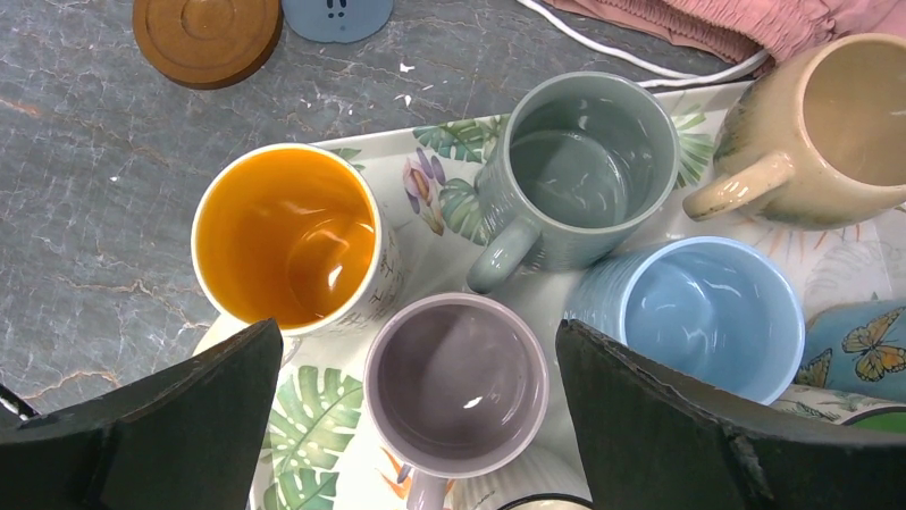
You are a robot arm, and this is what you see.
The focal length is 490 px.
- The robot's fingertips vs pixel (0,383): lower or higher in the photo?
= higher
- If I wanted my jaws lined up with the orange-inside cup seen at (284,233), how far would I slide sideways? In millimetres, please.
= 84 left
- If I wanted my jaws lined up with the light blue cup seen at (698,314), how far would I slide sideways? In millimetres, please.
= 179 right
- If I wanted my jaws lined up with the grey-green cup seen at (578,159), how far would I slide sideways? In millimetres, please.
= 108 right
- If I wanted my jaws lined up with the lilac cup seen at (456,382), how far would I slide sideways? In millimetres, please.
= 24 right
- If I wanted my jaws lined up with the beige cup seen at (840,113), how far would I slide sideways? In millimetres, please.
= 262 right
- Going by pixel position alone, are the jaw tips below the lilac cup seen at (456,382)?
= no
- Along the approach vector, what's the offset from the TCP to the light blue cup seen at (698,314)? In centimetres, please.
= 9.7
